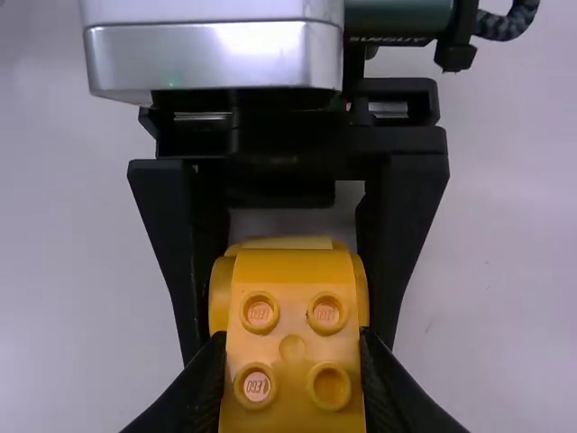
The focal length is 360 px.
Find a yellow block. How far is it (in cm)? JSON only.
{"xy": [289, 299], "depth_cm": 9.0}
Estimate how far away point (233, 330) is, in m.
0.087
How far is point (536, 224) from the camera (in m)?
0.170
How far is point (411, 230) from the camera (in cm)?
10.7
